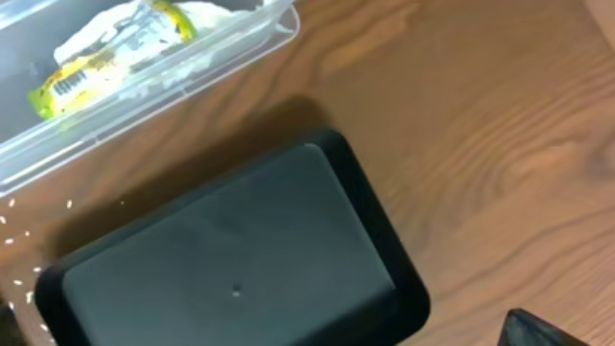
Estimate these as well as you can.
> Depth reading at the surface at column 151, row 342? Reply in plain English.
It's about 384 mm away.
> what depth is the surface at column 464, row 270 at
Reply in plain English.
Close to 458 mm.
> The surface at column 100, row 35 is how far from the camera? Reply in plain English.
I'd estimate 370 mm.
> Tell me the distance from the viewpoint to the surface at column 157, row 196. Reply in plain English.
About 397 mm from the camera.
